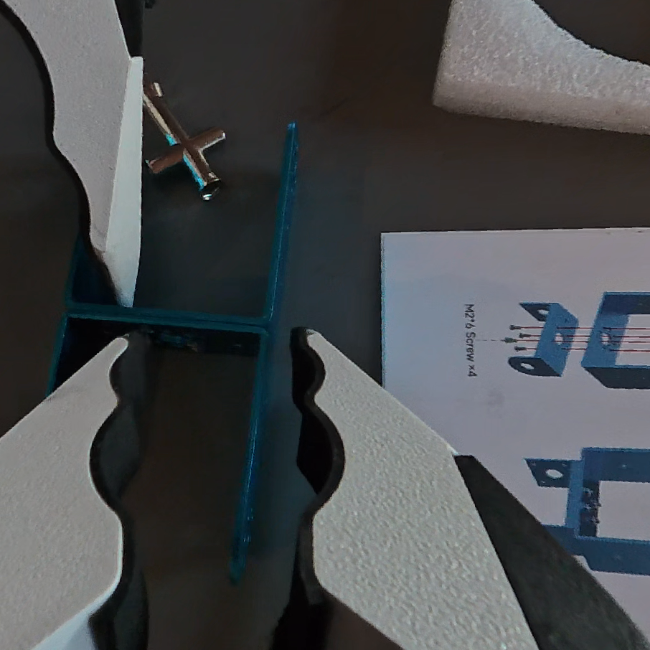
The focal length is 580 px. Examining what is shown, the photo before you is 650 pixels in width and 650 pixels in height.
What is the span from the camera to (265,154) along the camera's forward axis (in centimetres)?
19.0

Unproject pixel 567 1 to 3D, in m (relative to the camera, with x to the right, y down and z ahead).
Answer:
(0.070, -0.097, 0.207)

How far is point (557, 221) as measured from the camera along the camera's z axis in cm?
18.4

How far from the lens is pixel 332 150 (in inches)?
7.50

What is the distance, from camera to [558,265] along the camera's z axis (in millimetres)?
180

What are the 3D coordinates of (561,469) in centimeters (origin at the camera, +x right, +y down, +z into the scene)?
(5.9, 3.9, 15.9)

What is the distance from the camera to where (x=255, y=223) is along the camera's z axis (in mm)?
182

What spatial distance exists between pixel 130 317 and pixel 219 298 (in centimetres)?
3.5

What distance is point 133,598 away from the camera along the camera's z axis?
142mm

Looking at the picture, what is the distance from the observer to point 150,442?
0.160m

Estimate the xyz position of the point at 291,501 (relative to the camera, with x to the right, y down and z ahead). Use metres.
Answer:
(-0.011, 0.049, 0.156)

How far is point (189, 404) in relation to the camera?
6.44 inches

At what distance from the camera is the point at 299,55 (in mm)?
201
